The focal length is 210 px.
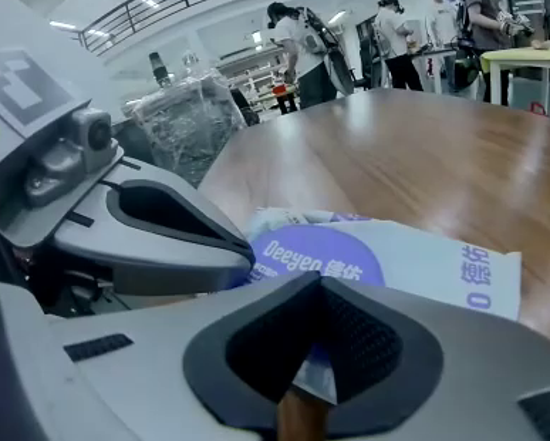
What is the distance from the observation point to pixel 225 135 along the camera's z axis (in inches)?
43.67

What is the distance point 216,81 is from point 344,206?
1153 mm

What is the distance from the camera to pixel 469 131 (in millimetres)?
225

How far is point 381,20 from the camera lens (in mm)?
1480

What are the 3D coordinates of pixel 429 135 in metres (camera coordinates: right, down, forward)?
(0.242, -0.126, 0.262)

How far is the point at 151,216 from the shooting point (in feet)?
0.49

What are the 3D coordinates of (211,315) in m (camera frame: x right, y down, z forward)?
(-0.025, 0.036, 0.082)

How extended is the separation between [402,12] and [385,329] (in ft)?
10.27

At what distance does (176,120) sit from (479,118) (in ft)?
3.89

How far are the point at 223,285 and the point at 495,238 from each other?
20.0cm

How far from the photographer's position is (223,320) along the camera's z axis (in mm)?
80

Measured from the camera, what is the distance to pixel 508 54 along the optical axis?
1.672 ft

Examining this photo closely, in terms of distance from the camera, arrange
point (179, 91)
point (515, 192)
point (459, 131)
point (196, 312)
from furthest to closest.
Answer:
point (179, 91) → point (459, 131) → point (515, 192) → point (196, 312)

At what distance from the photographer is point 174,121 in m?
0.99

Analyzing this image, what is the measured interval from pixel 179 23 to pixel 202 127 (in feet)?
12.44

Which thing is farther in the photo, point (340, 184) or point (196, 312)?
point (340, 184)

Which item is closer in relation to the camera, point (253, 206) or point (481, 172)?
point (481, 172)

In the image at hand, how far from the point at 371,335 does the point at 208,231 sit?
0.12 m

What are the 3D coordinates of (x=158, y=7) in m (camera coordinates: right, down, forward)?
(-2.615, -3.883, 2.829)

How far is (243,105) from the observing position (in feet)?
6.48

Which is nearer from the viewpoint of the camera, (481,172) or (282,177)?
(481,172)

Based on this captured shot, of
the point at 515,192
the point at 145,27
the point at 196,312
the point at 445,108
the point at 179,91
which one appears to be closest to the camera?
the point at 196,312

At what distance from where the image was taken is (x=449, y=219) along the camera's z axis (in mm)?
153
